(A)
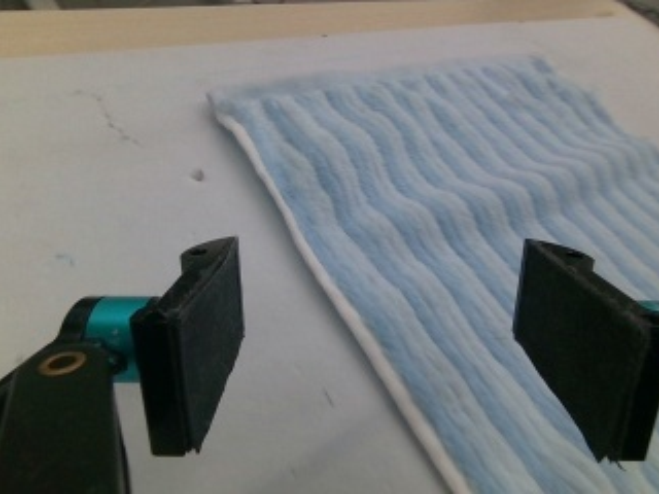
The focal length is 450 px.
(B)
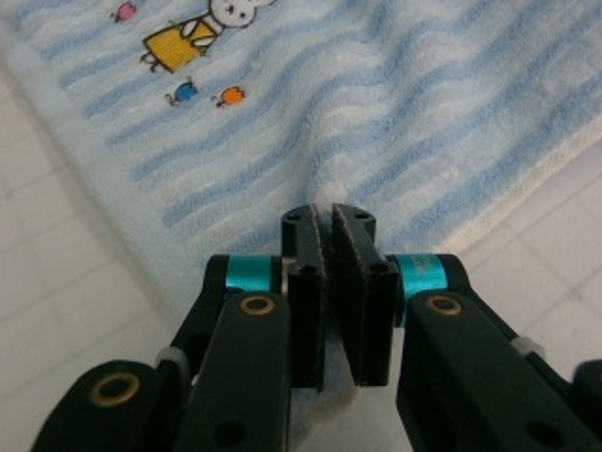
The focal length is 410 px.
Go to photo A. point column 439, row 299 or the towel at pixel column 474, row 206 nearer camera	Point column 439, row 299
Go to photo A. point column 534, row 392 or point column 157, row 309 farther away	Point column 534, row 392
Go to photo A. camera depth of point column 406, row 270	7 in
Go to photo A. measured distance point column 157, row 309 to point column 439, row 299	5 in
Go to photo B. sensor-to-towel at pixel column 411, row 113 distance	5 in
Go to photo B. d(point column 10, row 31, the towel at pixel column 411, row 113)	6 in
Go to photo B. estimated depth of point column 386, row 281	3 in
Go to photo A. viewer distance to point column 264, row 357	6 in
